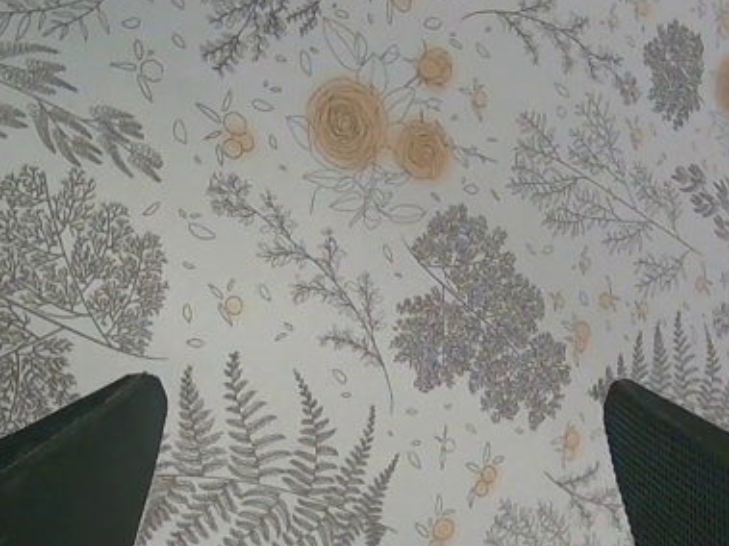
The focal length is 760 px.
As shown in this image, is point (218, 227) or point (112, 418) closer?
point (112, 418)

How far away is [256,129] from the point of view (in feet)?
1.009

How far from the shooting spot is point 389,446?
345mm

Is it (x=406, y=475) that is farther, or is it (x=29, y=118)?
(x=406, y=475)

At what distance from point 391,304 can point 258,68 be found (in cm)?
11.7

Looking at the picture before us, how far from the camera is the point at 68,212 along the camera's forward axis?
27.1 centimetres

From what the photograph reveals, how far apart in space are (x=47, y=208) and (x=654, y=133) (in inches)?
13.06

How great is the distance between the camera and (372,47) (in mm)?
335

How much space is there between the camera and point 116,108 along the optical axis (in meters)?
0.279

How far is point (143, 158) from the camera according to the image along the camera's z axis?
28.4 centimetres

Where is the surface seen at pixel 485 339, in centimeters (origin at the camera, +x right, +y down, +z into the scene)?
(6.0, 3.3, 37.4)

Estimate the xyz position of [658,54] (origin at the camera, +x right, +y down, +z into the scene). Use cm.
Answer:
(17.0, -12.6, 43.5)

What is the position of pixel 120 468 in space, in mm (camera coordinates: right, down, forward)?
(-42, 33, 128)

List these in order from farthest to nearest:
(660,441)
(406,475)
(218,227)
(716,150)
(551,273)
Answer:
1. (716,150)
2. (551,273)
3. (406,475)
4. (218,227)
5. (660,441)

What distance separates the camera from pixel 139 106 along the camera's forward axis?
283 millimetres

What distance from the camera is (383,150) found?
13.37 inches

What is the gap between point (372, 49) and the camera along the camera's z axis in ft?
1.099

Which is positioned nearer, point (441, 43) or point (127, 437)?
point (127, 437)

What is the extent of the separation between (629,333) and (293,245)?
22.0 centimetres

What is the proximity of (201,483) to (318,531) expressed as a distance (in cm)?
6.0

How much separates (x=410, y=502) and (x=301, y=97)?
0.628ft

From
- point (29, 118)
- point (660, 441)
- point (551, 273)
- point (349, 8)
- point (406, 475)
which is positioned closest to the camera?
point (660, 441)

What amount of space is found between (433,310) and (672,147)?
197mm
